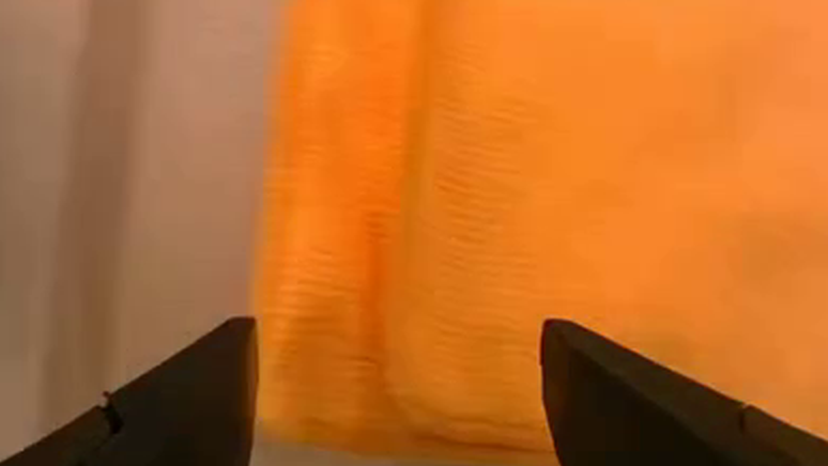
Move the jaws to point at the yellow towel at [647, 101]: how far each way in mm? Roughly is fine. Count right and down as positive.
(+53, -31)

How far forward must the end effector still travel before its fingertips draw even with the yellow towel at [647, 101] in mm? Roughly is fine.
46

